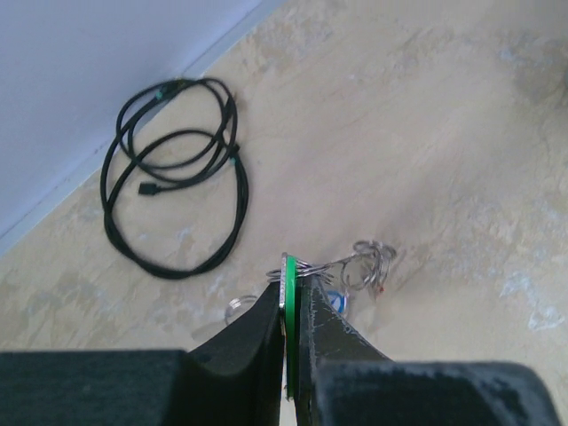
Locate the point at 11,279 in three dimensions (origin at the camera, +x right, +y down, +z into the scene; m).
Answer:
(-0.310, 0.076, 0.460)

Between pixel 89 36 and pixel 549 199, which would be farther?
pixel 89 36

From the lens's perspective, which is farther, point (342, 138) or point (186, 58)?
point (186, 58)

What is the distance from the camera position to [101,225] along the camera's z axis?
1.489 ft

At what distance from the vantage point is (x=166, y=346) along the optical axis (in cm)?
39.8

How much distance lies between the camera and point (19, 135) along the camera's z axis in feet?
1.411

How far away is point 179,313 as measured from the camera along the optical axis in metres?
0.405

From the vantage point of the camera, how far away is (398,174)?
393 millimetres

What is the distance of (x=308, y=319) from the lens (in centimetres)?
10.0

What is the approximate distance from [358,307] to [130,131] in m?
0.336

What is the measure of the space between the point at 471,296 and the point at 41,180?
50.1 cm

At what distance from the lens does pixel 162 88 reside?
1.585 ft

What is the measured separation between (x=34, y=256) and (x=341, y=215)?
1.169ft

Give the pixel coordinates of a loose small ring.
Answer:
[241, 307]

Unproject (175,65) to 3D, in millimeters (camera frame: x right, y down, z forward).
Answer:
(-135, -186, 493)

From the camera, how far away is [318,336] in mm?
88

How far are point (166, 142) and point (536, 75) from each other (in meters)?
0.422

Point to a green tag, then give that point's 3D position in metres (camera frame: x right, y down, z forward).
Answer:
[289,296], at (0.002, 0.026, 0.117)

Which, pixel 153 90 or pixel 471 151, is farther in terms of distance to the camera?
pixel 153 90
